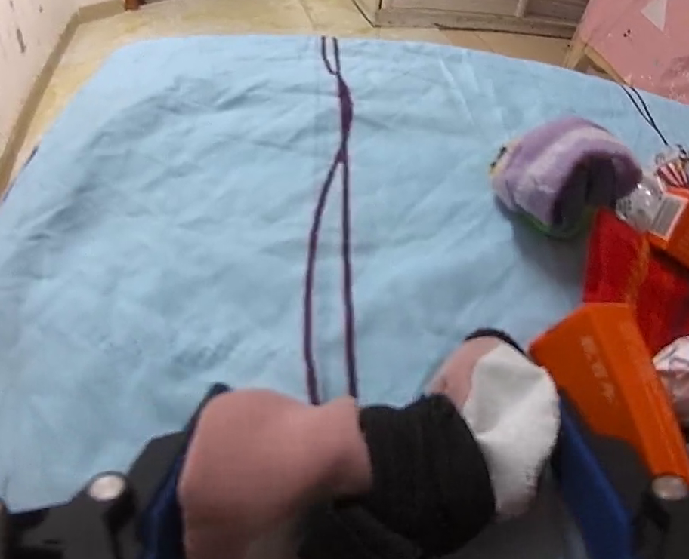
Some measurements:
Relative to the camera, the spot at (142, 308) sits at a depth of 138mm.
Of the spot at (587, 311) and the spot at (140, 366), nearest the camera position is the spot at (587, 311).
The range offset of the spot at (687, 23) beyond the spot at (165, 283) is 915mm.
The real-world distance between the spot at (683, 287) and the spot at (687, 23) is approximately 1622mm.
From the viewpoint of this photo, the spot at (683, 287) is 132mm away.
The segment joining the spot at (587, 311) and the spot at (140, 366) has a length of 124mm.
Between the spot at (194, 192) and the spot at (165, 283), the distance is 42mm.
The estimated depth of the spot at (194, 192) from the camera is 169mm.
